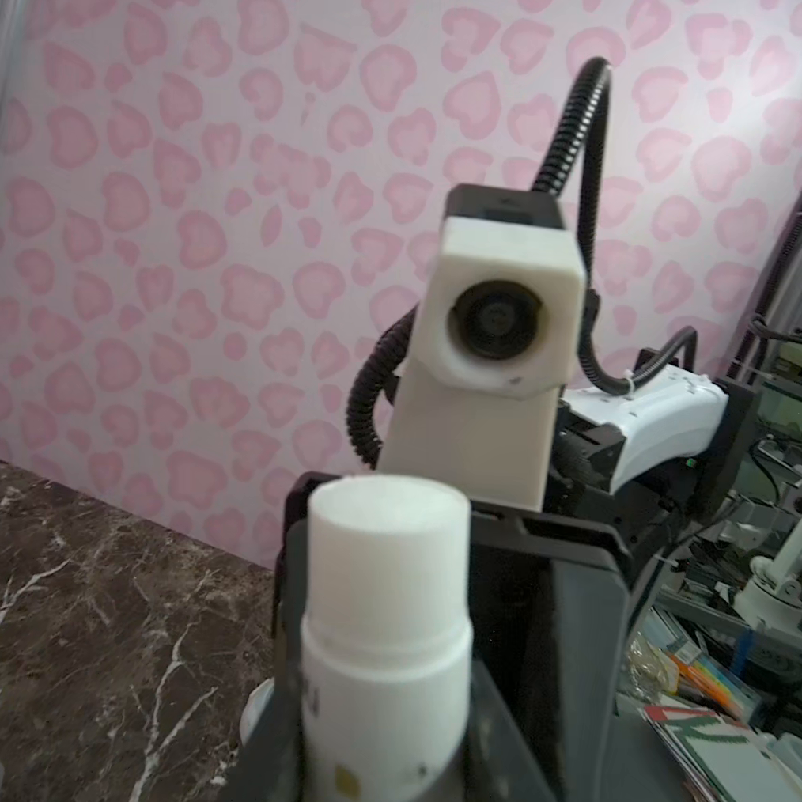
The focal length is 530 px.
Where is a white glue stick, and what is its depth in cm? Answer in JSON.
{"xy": [387, 633], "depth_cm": 6.7}
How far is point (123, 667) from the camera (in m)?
0.495
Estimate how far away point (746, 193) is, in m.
0.680
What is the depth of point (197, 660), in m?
0.536
